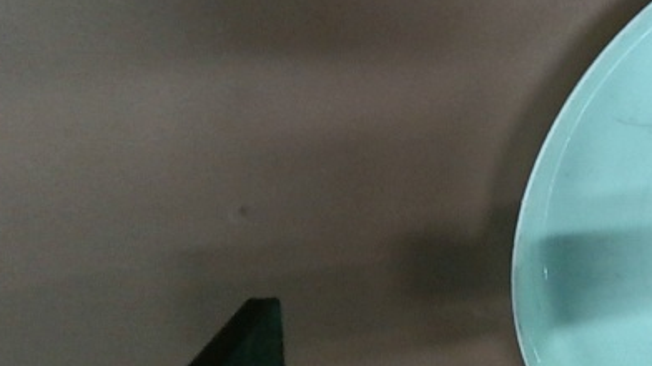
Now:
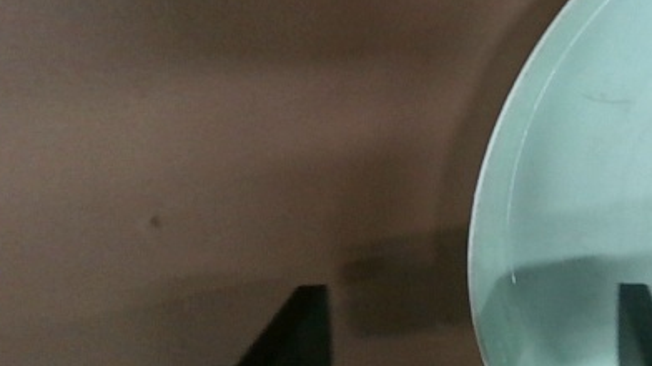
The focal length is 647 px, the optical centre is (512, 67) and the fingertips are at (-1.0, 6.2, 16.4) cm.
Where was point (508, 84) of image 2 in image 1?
[555, 109]
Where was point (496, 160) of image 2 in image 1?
[541, 173]
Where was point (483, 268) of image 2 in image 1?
[520, 263]
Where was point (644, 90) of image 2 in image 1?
out of view
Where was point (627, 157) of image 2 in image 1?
[650, 171]
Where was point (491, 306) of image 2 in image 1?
[524, 295]
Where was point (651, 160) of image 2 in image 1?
out of view
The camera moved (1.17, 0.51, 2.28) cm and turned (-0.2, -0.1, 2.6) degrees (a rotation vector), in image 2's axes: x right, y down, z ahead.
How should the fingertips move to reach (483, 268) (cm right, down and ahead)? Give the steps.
In image 1: (520, 263)
Lens distortion: small
With the camera's turn undone = (520, 263) rotated by (0.2, 0.1, -2.6) degrees = (530, 260)
Parallax in x = 530 - 483 = 47 px
Pixels from centre = 530 - 512 = 18 px
Depth = (focal length × move right - pixels from centre × move ahead) / parallax = (647 × 1.17 - 18 × 2.28) / 47 = (756.99 - 41.04) / 47 = 715.95 / 47 = 15.2 cm
Right of the camera = (x - centre x) × depth / focal length = (483 - 512) × 15.2 / 647 = -0.7 cm
Down from the camera = (y - centre y) × depth / focal length = (268 - 67) × 15.2 / 647 = 4.7 cm
Offset = (right, down, depth) - fingertips = (-0.7, 4.7, 15.2) - (-1.0, 6.2, 16.4) = (0.3, -1.5, -1.2) cm
Between the fingers? maybe
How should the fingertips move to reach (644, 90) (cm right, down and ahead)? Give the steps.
In image 1: out of view, so can't triangulate
Estimated depth ≈ 15.4 cm
Right of the camera = (x - centre x) × depth / focal length = (644 - 512) × 15.4 / 647 = 3.1 cm
Down from the camera = (y - centre y) × depth / focal length = (90 - 67) × 15.4 / 647 = 0.5 cm
Offset = (right, down, depth) - fingertips = (3.1, 0.5, 15.4) - (-1.0, 6.2, 16.4) = (4.1, -5.7, -1.0) cm
Between the fingers? no
